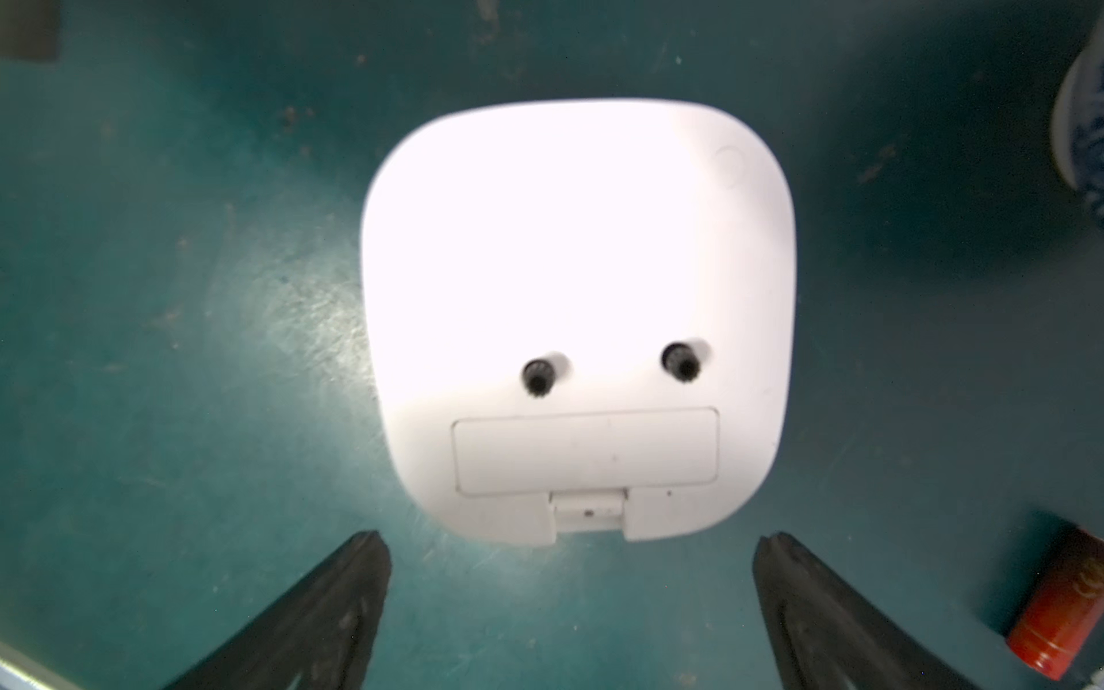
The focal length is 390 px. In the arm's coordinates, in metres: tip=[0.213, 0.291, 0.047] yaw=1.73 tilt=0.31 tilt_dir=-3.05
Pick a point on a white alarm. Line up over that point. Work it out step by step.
White alarm: at (580, 255)
Going straight down, the gripper lands at: (560, 477)
Offset right in the image: about 0.003 m
Offset up in the image: about 0.068 m
Image right, in the arm's axes = (cos(yaw), sin(yaw)) = (cos(1.73), sin(1.73)) = (-0.159, 0.987)
Image up, in the arm's axes = (-sin(yaw), cos(yaw)) = (-0.987, -0.159)
Move = offset right * image right + offset up * image up = 0.003 * (-0.159, 0.987) + 0.068 * (-0.987, -0.159) = (-0.068, -0.008) m
Goal = tip + move = (0.213, 0.291) + (-0.068, -0.008) = (0.145, 0.283) m
Length of the move = sqrt((-0.068)^2 + (-0.008)^2) = 0.068 m
Lined up already (within 0.02 m)? 0.068 >= 0.02, so no
